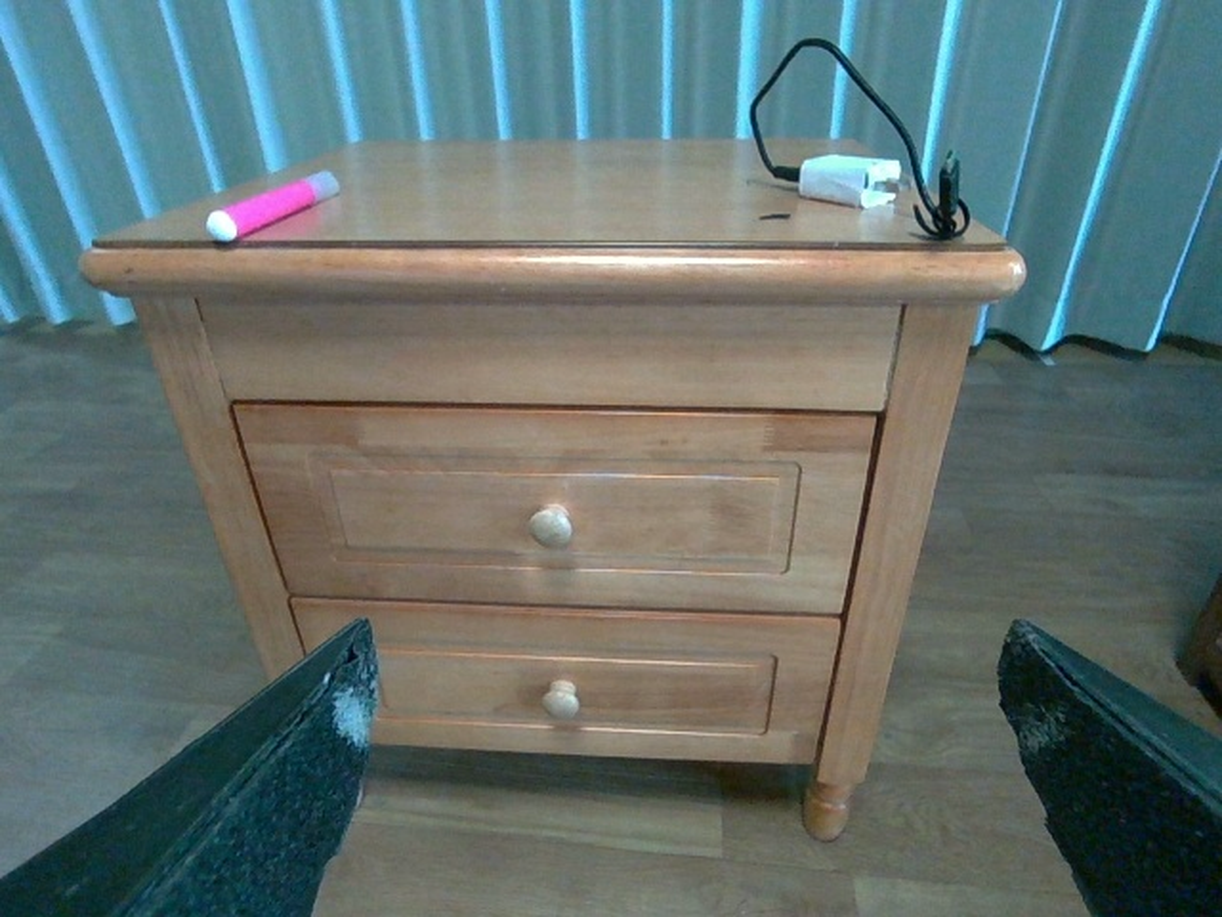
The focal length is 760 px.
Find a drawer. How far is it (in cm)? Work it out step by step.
Pixel: (443, 505)
Endpoints: (261, 495), (858, 516)
Size in the image = √((858 - 261)² + (516 - 495)²) = 597 px
Real size ≈ 36.7 cm
Depth = focal length · real size / size in the image = 760 · 36.7 / 597 = 46.7 cm
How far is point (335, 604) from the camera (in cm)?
51.8
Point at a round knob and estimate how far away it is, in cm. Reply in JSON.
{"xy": [548, 524], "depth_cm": 45.0}
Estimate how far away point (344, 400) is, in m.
0.439
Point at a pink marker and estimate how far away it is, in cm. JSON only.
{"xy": [243, 218], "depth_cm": 40.3}
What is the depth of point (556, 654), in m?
0.528
